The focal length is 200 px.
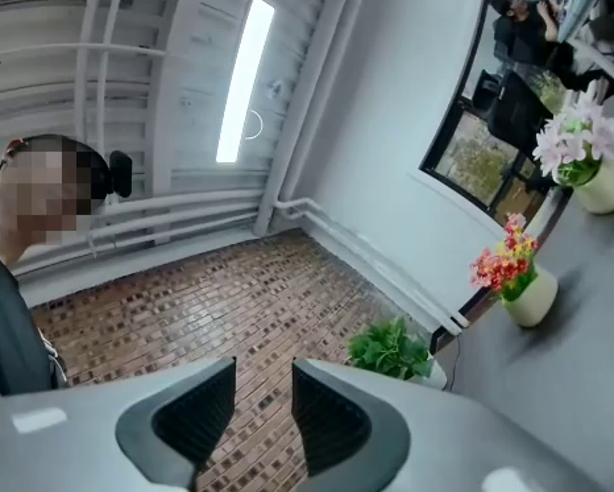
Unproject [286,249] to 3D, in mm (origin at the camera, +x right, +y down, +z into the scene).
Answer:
(-247, 47, 2432)

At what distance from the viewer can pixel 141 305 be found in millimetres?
1078

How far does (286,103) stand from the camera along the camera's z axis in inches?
86.89

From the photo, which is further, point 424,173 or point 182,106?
point 424,173

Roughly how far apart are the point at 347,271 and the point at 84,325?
8.907 feet

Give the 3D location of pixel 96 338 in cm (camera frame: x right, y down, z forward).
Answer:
(-128.9, 57.3, 73.2)

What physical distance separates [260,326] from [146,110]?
1983 mm

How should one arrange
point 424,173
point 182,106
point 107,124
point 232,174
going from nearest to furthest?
1. point 107,124
2. point 182,106
3. point 424,173
4. point 232,174

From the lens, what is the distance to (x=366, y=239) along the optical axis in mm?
2279

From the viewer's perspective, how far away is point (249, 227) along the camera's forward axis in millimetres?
2482

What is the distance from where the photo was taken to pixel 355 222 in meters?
2.50

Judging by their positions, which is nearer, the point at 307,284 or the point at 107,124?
the point at 107,124

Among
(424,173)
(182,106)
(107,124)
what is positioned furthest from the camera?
(424,173)

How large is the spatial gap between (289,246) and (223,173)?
1197mm

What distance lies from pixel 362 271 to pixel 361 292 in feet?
1.23

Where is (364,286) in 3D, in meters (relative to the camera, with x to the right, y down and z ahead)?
(0.730, 0.504, 2.490)

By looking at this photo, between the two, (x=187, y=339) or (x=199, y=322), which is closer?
(x=187, y=339)

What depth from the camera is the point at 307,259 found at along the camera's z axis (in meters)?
2.46

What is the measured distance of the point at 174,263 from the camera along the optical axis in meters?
1.53

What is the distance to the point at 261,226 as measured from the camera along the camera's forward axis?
2.36m

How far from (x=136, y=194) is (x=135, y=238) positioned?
19.51 inches

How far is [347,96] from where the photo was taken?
217.8 cm

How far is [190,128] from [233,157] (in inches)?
24.84
